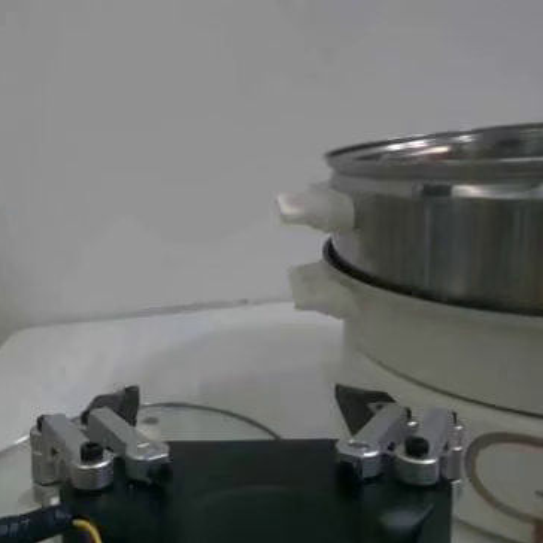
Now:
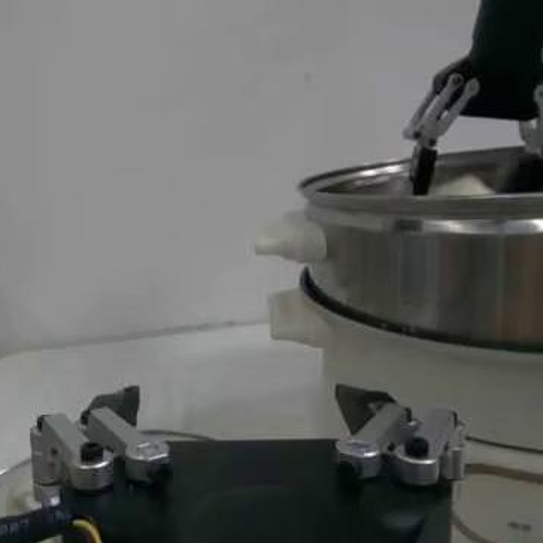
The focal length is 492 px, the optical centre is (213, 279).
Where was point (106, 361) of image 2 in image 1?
[120, 337]
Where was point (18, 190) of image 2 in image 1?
[32, 164]
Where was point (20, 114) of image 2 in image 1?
[34, 86]
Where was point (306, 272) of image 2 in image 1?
[329, 243]
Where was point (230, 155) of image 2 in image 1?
[246, 131]
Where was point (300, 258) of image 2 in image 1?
[327, 227]
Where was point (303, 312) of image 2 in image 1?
[326, 283]
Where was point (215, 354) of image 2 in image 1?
[229, 330]
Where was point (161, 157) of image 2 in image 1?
[177, 132]
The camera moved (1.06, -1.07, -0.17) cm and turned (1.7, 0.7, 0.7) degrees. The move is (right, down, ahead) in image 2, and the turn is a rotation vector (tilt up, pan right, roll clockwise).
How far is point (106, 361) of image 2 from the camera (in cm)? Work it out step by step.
Match in image 1: (120, 337)
Lens distortion: small
Corrected for the turn = (120, 337) rotated by (-1.7, -0.7, -0.7) degrees = (114, 353)
Shift in x = 114 - 106 = 8 px, too small to triangulate
Depth by eye: about 63.0 cm
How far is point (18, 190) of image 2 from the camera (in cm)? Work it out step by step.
Match in image 1: (32, 164)
Lens distortion: small
Corrected for the turn = (32, 164) rotated by (-1.7, -0.7, -0.7) degrees = (25, 181)
Shift in y = 181 - 190 = -9 px, too small to triangulate
Depth by eye: about 64.6 cm
